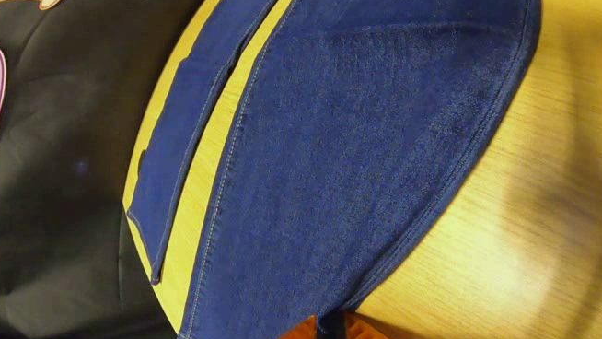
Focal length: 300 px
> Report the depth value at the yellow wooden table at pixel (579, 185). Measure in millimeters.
Roughly 67 millimeters.
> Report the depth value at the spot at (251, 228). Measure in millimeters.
Roughly 191 millimeters.
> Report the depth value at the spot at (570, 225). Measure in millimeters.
Roughly 67 millimeters.
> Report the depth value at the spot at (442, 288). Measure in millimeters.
Roughly 97 millimeters.
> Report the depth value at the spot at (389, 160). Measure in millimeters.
Roughly 127 millimeters.
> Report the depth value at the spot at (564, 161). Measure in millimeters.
Roughly 73 millimeters.
